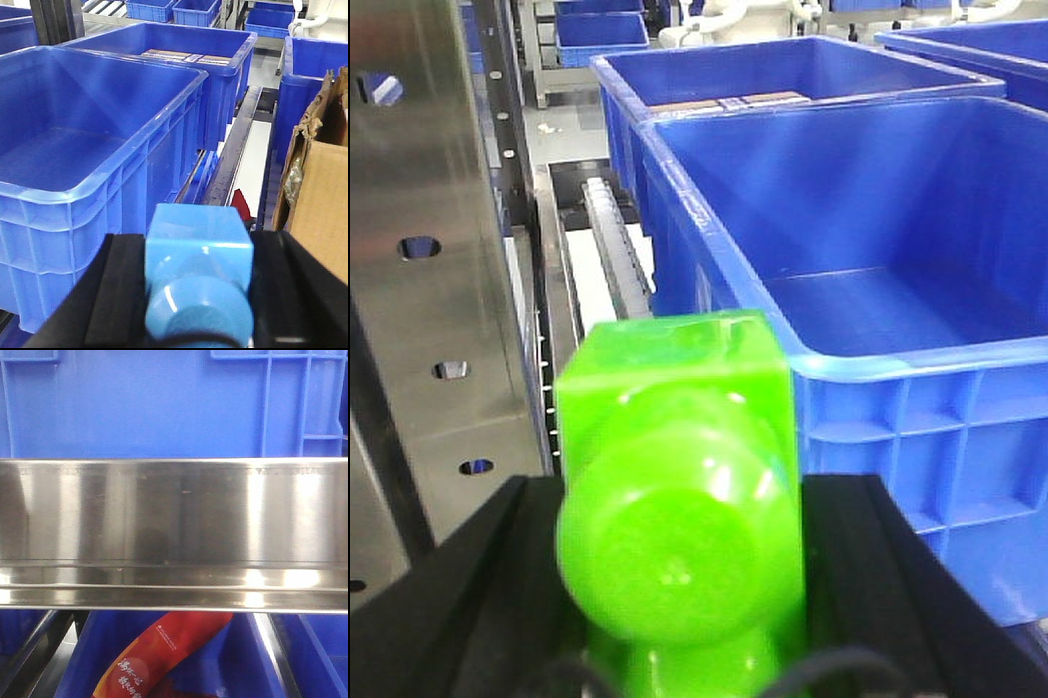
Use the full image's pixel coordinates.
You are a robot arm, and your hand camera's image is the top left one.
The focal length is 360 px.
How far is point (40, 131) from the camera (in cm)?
69.6
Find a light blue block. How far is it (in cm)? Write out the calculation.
Position in the image: (199, 262)
Edge pixels: (144, 275), (251, 275)
Size in pixels = 251 - 144 = 107 px
True size: about 2.9 cm
Depth = focal length * true size / size in pixels = 360 * 2.9 / 107 = 9.8 cm
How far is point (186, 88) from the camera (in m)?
0.52
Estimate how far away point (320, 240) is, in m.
0.33
